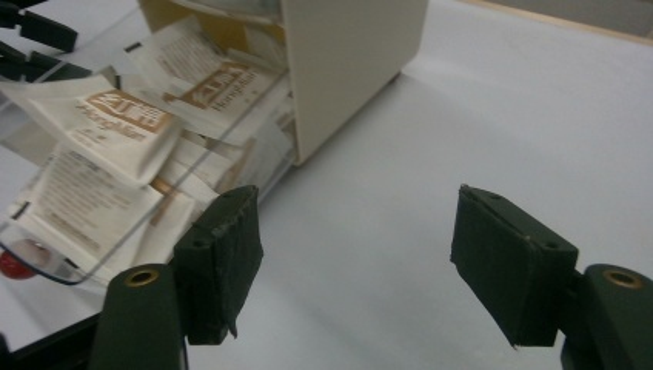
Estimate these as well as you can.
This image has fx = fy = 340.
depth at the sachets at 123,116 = 15.7cm
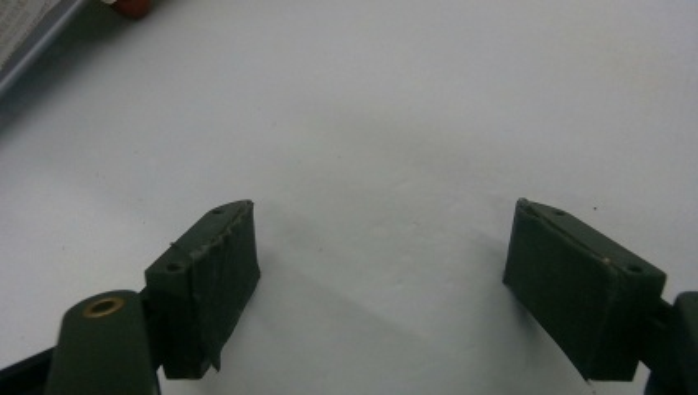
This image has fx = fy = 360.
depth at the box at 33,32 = 12.1cm
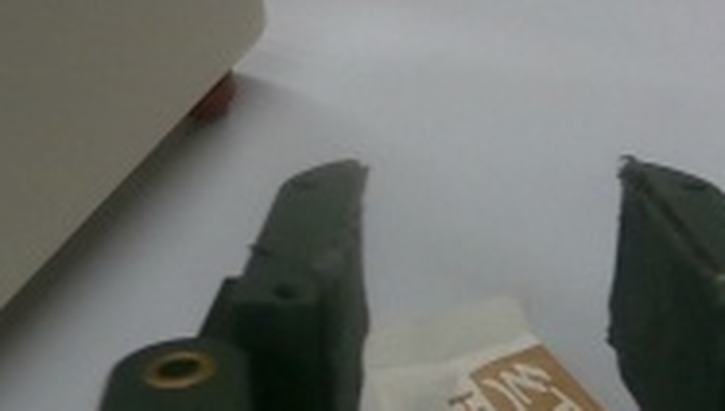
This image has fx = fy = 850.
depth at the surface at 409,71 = 22.7cm
